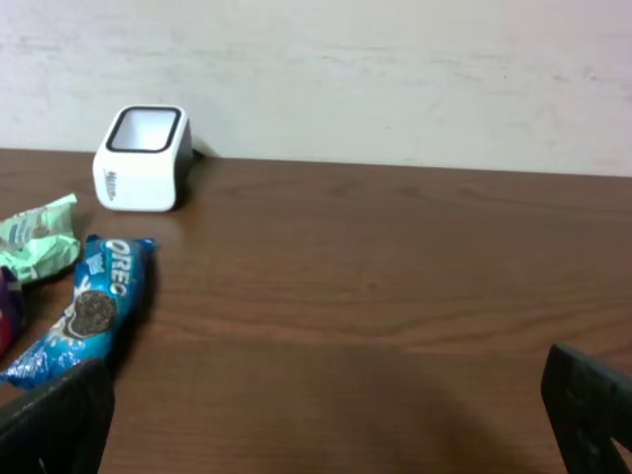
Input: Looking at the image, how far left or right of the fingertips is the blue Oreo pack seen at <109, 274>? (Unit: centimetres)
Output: About 15.4cm to the left.
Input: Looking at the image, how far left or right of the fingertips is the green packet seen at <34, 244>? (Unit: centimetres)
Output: About 23.9cm to the left.
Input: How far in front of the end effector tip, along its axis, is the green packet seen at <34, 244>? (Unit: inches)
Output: Around 9.7in forward.
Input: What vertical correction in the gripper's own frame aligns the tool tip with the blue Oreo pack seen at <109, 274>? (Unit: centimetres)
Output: It's 8.4cm down in the gripper's frame.
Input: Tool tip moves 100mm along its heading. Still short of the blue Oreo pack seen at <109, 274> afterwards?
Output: yes
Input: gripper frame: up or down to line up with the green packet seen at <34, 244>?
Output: Move down.
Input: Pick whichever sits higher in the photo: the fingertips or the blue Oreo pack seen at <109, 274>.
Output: In the photo, the blue Oreo pack seen at <109, 274> appears higher than the fingertips.
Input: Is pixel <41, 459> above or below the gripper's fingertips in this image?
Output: In the image, pixel <41, 459> is below the gripper's fingertips.
